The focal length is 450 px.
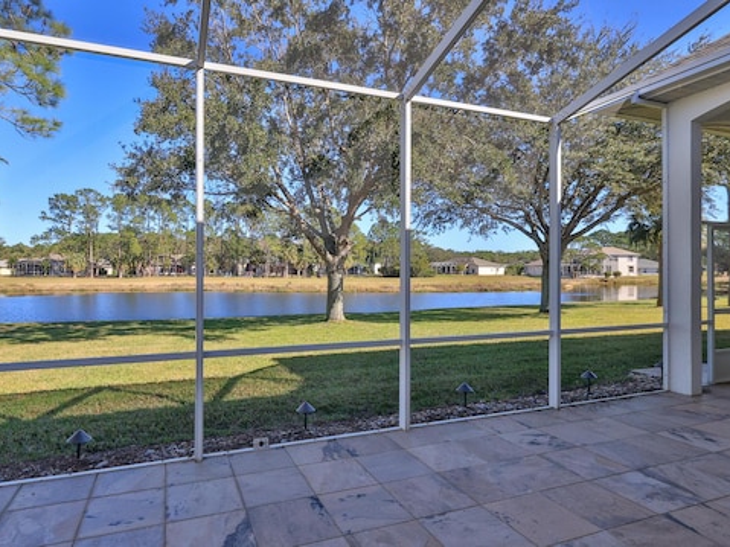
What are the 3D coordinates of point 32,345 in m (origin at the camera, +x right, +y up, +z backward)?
(-5.62, -1.21, -7.21)

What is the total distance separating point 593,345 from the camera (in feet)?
27.0

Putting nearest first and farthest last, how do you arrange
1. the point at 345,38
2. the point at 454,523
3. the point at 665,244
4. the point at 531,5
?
the point at 454,523 < the point at 531,5 < the point at 345,38 < the point at 665,244

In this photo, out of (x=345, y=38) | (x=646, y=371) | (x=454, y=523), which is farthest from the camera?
(x=646, y=371)

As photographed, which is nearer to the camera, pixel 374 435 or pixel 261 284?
pixel 374 435

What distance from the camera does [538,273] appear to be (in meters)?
7.64

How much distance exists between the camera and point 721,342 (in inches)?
216

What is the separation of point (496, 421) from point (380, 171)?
4.33 metres

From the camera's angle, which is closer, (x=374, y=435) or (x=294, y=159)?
(x=374, y=435)

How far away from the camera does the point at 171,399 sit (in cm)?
474

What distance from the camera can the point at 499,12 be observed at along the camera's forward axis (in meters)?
3.28

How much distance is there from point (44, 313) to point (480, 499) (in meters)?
5.50

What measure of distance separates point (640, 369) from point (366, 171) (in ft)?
15.3

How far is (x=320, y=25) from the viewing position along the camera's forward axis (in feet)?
13.4

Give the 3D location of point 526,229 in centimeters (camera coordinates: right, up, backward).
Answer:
(257, 71, -750)

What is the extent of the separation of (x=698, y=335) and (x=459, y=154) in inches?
141

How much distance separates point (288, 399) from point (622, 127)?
6756mm

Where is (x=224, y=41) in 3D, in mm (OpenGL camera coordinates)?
(-1275, 2097, -4003)

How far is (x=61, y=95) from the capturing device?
4.02 metres

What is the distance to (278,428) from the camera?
3.89 meters

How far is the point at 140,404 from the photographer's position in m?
4.53

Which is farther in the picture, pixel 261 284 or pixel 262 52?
pixel 261 284

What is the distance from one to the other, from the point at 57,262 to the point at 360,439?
143 inches
